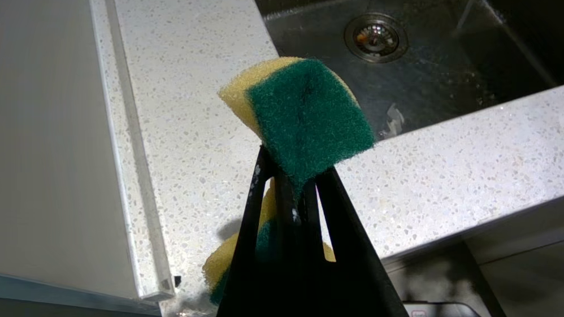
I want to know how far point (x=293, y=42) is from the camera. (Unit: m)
around 0.582 meters
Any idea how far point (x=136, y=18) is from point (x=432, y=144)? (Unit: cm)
around 27.1 centimeters
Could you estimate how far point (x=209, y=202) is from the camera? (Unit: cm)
around 25.0 centimeters
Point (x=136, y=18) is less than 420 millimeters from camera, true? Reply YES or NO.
YES
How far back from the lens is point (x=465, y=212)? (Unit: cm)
around 26.5 centimeters
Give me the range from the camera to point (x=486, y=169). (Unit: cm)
around 28.4 centimeters
